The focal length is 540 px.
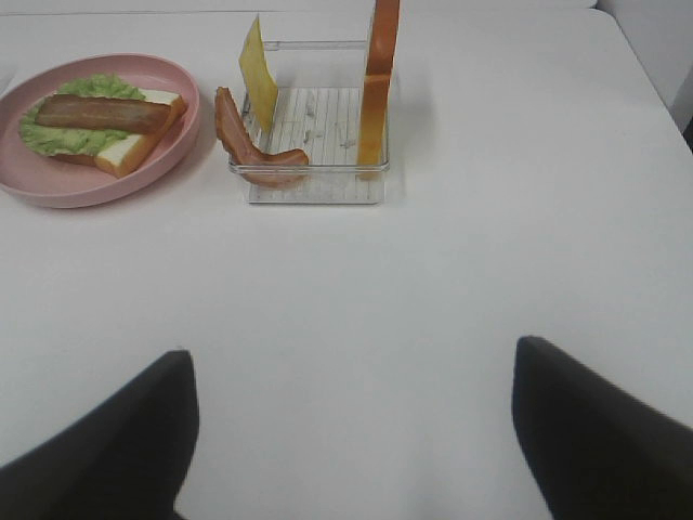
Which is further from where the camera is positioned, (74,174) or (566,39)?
(566,39)

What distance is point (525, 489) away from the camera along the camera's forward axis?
32.6cm

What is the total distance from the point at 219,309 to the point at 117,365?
79 millimetres

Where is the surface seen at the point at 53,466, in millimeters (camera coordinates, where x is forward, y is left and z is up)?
(74, 40, -31)

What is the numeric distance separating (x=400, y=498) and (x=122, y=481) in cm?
27.6

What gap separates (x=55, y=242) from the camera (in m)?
0.459

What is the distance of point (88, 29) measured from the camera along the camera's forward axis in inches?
26.35

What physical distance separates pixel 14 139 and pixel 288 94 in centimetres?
27.0

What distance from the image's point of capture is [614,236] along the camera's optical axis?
44.5cm

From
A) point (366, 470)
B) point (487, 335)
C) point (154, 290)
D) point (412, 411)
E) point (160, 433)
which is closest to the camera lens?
point (160, 433)

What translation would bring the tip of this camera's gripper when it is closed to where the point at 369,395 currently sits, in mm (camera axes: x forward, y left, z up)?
(244, -15, -73)

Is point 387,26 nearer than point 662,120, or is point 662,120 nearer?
point 387,26

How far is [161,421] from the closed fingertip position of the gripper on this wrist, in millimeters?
40

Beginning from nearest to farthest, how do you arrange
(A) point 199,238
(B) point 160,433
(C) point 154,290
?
(B) point 160,433 → (C) point 154,290 → (A) point 199,238

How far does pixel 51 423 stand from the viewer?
36.1 cm

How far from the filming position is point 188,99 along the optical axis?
0.550 meters

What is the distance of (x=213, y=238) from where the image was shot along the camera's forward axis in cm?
45.7

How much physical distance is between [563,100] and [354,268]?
0.300 metres

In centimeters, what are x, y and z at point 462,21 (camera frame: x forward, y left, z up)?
(65.8, -14.0, 26.5)

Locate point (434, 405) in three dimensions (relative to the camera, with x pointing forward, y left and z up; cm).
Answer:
(36.0, -5.8, -10.9)

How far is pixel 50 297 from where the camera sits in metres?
0.424

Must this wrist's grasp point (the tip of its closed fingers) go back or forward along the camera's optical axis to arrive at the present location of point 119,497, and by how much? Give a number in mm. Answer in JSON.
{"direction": "back", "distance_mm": 38}

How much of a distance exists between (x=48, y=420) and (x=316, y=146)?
316 mm

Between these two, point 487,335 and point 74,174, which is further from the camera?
point 74,174

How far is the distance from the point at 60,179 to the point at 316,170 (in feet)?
0.792

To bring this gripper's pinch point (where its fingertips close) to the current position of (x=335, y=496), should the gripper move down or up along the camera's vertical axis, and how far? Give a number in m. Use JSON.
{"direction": "down", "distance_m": 0.122}

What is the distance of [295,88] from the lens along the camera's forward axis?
1.927 feet
